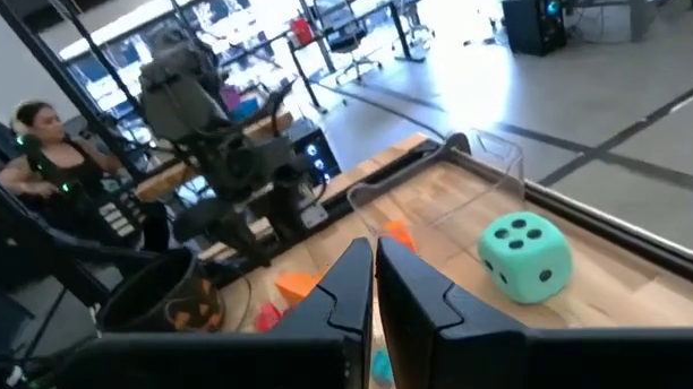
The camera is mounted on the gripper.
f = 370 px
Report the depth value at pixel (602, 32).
300.0 centimeters.
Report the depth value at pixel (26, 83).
310.4 centimeters.
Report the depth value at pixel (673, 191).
155.7 centimeters.
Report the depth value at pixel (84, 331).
248.1 centimeters.
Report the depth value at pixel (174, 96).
34.7 centimeters.
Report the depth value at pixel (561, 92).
263.3 centimeters.
